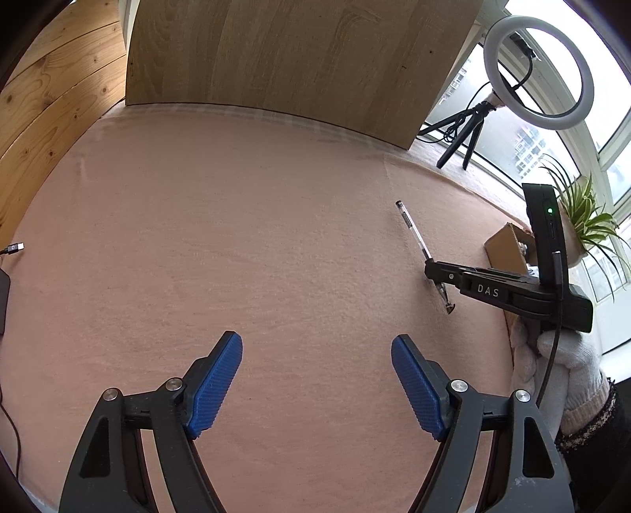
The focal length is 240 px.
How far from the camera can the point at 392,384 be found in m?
0.185

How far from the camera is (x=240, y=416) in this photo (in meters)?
0.140

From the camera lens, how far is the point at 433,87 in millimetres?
302

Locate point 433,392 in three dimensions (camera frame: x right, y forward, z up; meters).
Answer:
(0.040, 0.068, -0.042)

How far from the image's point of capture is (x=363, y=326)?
0.203m

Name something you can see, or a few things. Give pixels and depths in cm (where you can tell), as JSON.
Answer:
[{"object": "cable", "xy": [12, 249]}, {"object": "pink-covered worktop", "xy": [237, 236], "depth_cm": 20.6}, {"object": "pen", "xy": [412, 229], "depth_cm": 27.6}]

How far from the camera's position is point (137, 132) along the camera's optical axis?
0.759 feet

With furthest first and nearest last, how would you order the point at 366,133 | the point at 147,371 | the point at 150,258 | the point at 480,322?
the point at 366,133 > the point at 480,322 > the point at 150,258 > the point at 147,371

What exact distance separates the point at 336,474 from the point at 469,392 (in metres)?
0.140

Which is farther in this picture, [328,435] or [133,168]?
[133,168]

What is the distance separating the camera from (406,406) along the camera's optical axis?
17.8 centimetres

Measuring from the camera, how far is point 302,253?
219 millimetres

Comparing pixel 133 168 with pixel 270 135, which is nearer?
pixel 133 168

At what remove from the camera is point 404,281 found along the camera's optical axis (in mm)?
242

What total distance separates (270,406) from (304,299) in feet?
0.296

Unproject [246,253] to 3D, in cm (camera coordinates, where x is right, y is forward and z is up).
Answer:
(-6.0, 20.1, 1.3)

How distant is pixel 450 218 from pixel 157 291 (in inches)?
15.42

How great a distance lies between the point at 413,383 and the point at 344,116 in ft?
1.334
